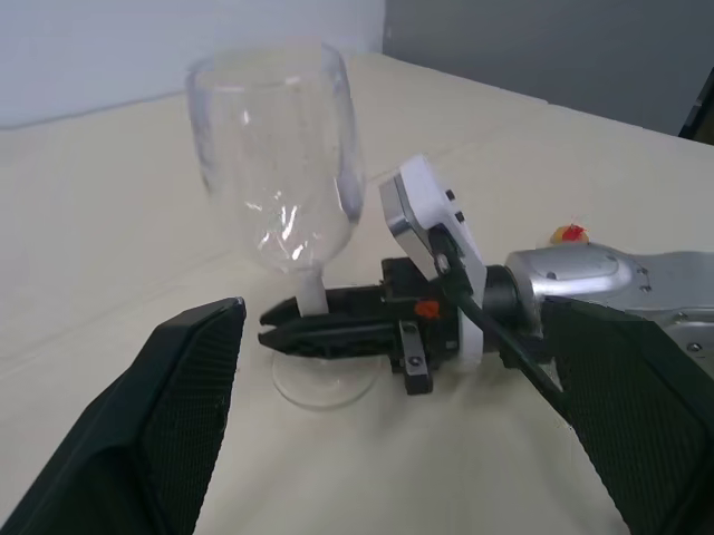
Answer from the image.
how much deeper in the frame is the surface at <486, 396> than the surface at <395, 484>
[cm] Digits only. 3.4
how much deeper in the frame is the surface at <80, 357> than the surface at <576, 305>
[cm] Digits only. 18.5
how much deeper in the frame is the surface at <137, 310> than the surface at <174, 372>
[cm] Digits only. 24.1
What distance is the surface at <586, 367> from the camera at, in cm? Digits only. 8.3
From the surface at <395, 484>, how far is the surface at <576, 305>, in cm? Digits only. 16.4
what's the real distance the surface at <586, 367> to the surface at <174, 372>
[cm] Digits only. 7.3
